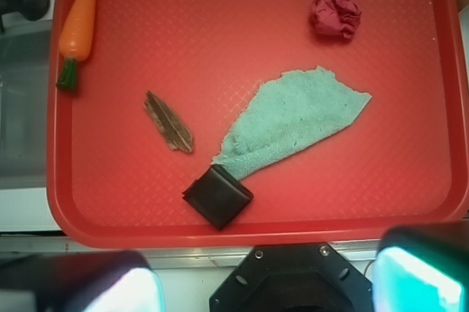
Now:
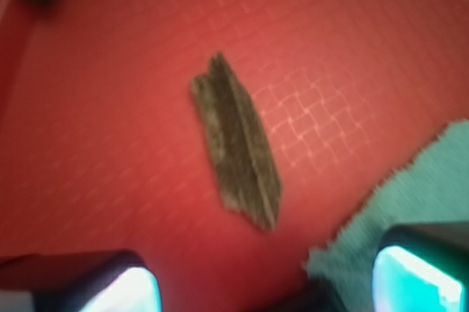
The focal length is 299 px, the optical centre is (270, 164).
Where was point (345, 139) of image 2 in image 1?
[215, 106]
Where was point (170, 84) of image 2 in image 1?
[135, 107]
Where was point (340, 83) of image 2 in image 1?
[206, 84]
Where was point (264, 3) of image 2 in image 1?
[164, 60]
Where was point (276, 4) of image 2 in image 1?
[170, 59]
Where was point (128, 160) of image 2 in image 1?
[128, 143]
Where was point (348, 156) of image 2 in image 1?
[218, 113]
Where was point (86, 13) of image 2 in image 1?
[93, 89]
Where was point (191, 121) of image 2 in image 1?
[148, 120]
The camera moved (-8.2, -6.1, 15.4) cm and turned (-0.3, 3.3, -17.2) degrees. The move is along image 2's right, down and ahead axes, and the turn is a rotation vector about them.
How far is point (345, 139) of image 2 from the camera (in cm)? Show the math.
Same point in image 1: (215, 106)
Lens distortion: small
Corrected for the turn = (215, 106) rotated by (0.3, -3.3, 17.2) degrees = (217, 87)
Shift in x = 217 − 345 = -128 px
Pixels from centre = 217 − 270 = -53 px
Depth = (focal length × move right − pixels from centre × move ahead) ÷ shift = (299 × (-8.2) − (-53) × 15.4) ÷ (-128) = (-2451.8 − (-816.2)) ÷ (-128) = -1635.6 ÷ (-128) = 12.8 cm
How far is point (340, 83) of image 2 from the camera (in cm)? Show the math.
Same point in image 1: (206, 84)
Lens distortion: small
Corrected for the turn = (206, 84) rotated by (0.3, -3.3, 17.2) degrees = (215, 63)
Shift in x = 215 − 340 = -125 px
Pixels from centre = 215 − 270 = -55 px
Depth = (focal length × move right − pixels from centre × move ahead) ÷ shift = (299 × (-8.2) − (-55) × 15.4) ÷ (-125) = (-2451.8 − (-847)) ÷ (-125) = -1604.8 ÷ (-125) = 12.8 cm
